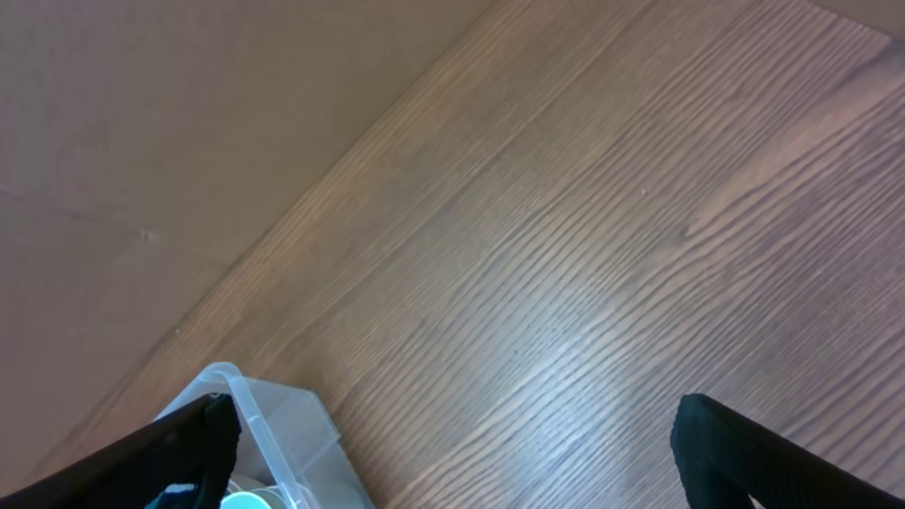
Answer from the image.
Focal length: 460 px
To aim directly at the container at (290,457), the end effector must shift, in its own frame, down.
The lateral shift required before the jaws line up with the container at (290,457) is 13.3 cm to the left.
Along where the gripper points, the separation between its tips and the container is 20.3 cm.
